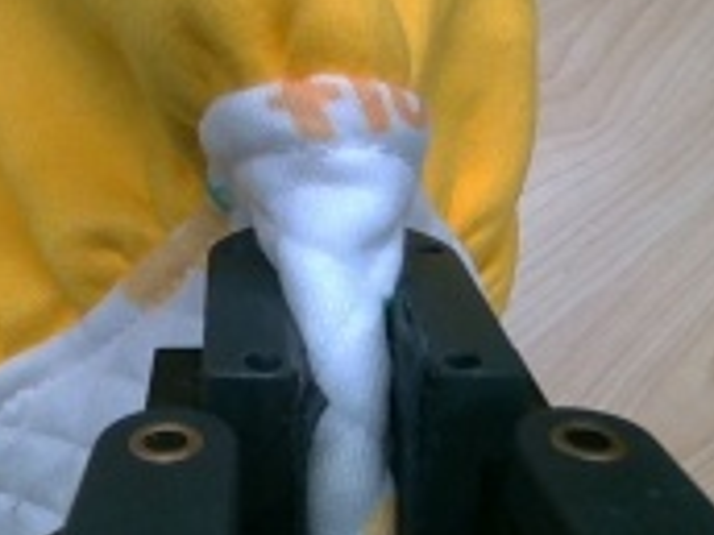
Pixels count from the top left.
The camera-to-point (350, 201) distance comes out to 9 cm.
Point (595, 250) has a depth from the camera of 33 cm.
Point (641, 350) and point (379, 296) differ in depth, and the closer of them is point (379, 296).
